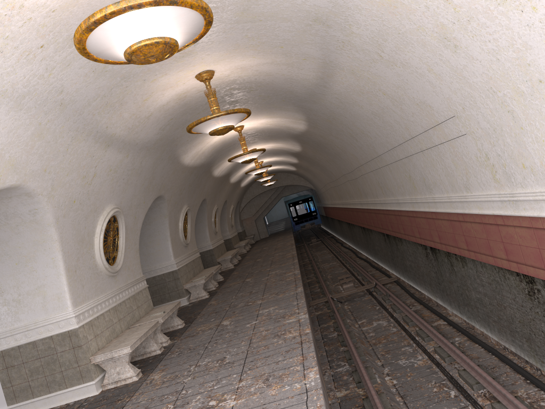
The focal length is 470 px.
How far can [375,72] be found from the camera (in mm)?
5990

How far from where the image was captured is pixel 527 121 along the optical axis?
4.03 meters

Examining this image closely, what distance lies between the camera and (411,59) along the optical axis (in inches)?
197

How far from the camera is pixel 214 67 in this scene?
6.94 m

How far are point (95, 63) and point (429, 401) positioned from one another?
18.6ft

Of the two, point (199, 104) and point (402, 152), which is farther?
point (199, 104)

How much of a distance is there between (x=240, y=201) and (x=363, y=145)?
20350mm

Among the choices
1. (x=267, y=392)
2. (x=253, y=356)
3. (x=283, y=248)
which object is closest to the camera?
(x=267, y=392)

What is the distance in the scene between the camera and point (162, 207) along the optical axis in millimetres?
12052

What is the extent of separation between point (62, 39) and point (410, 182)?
6.12 metres

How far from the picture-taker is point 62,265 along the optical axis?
662 centimetres

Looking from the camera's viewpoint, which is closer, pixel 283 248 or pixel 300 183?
pixel 283 248

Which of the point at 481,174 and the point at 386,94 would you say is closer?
the point at 481,174

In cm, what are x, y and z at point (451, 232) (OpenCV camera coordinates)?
(271, 43, 715)

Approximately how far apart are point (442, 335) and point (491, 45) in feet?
15.6

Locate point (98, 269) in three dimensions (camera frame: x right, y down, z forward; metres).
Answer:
(-2.87, 1.07, 7.80)

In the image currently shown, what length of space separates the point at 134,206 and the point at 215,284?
5.56m

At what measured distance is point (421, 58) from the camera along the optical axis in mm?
4831

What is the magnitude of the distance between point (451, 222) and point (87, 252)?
560 cm

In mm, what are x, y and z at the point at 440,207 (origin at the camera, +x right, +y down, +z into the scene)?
(2585, 53, 7265)

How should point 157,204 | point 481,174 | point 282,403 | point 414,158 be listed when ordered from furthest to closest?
point 157,204, point 414,158, point 481,174, point 282,403

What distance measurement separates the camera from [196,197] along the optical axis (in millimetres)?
15445

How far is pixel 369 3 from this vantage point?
4.39m
